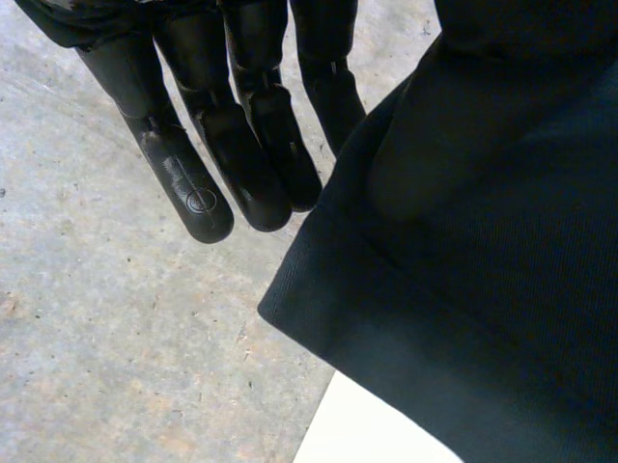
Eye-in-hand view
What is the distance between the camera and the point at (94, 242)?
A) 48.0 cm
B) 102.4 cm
A
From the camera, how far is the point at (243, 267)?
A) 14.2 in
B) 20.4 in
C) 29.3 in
B
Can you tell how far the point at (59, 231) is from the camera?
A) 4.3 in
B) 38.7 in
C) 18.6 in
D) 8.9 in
C
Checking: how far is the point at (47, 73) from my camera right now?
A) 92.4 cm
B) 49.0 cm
B
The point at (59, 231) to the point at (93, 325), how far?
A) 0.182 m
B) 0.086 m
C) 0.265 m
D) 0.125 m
D
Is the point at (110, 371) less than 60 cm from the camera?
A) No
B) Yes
B
